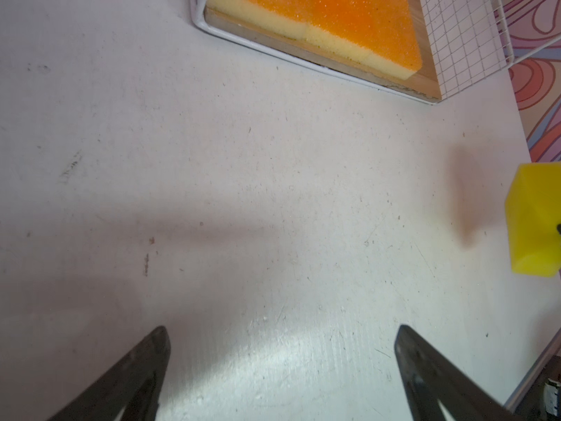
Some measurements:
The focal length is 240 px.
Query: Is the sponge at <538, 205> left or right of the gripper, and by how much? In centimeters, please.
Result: It comes to 24.4 cm right.
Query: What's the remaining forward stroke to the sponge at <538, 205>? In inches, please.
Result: That'd be 5.3 in.
